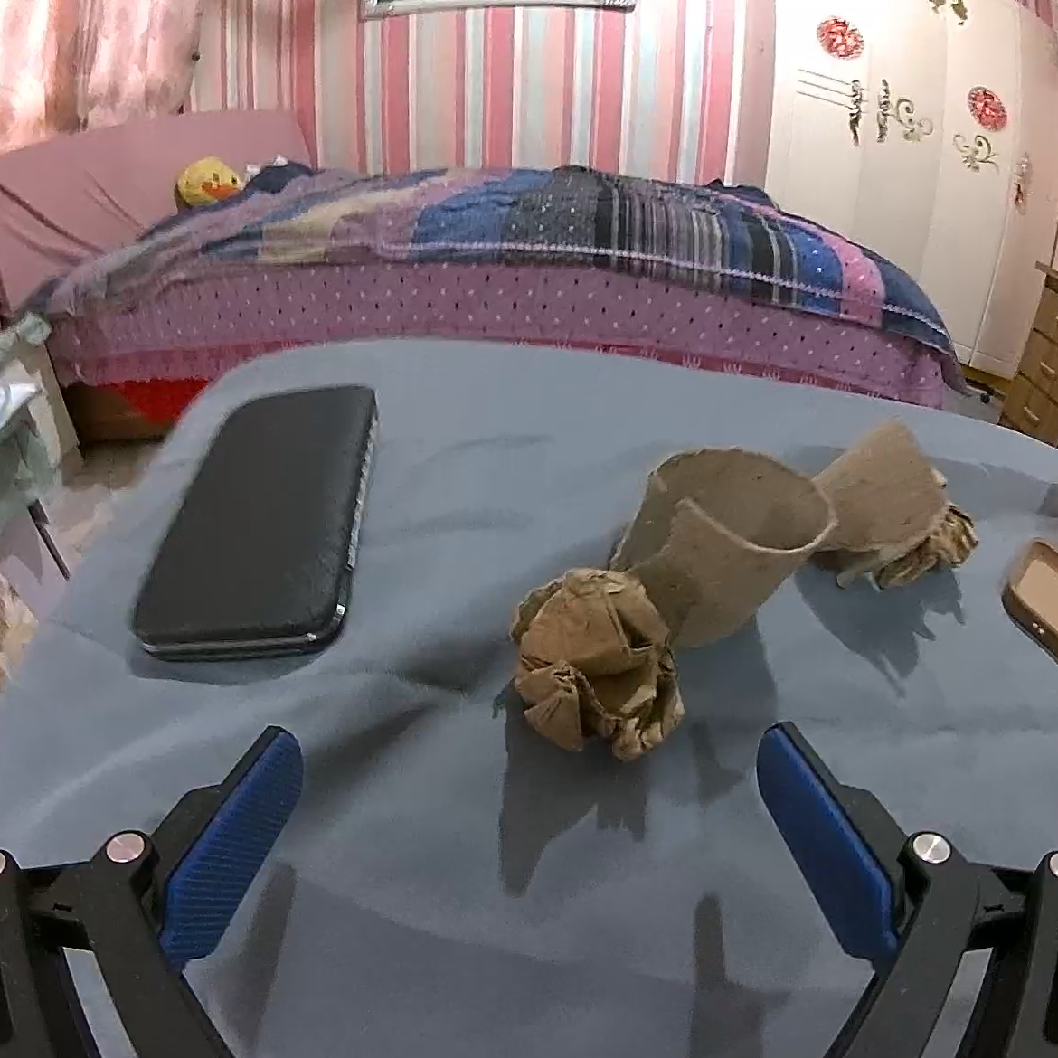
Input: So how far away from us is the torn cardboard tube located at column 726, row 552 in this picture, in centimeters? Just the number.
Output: 13.2
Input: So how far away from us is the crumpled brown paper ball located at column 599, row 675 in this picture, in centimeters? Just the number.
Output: 13.3
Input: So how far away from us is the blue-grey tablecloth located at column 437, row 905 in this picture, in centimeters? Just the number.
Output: 11.3
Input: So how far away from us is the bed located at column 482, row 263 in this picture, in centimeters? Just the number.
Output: 83.5
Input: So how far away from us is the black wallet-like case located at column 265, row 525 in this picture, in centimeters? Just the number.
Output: 18.8
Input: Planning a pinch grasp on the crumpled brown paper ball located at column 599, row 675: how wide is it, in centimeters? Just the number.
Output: 4.1
